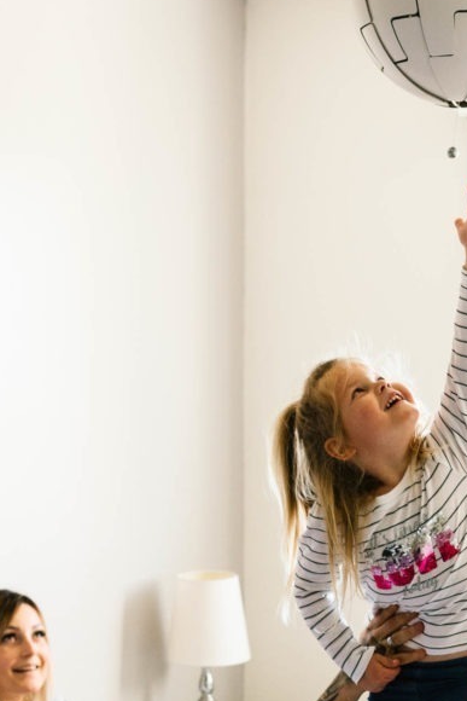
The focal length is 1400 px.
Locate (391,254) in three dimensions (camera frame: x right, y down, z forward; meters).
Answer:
(0.49, -0.29, 4.34)

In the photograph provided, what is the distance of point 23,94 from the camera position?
3.65 metres

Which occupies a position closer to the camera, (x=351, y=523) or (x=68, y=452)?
(x=351, y=523)

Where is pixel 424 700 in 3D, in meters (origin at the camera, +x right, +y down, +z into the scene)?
(0.32, 0.59, 2.32)

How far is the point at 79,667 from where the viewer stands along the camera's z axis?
378cm

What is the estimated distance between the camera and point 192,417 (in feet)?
14.2

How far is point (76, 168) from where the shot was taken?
385cm

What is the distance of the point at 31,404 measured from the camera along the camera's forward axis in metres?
3.65

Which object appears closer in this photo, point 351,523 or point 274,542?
point 351,523

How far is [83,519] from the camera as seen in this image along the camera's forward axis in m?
3.83

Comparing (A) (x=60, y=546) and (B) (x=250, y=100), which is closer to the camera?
(A) (x=60, y=546)

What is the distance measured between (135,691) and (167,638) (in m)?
0.21

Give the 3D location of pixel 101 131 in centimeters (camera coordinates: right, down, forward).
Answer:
(-37, -61, 395)

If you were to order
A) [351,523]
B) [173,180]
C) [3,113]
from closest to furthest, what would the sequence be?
[351,523] < [3,113] < [173,180]

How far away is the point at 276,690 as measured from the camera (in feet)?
14.7

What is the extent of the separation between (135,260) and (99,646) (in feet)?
3.64

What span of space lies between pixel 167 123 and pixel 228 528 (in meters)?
1.29

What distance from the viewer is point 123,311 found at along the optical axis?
4035mm

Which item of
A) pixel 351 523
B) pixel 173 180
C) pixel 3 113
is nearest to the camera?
pixel 351 523

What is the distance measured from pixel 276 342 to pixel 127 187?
31.3 inches

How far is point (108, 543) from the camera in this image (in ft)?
12.9

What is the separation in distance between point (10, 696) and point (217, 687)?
1240 millimetres

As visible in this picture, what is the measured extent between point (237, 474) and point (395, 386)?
2267 millimetres
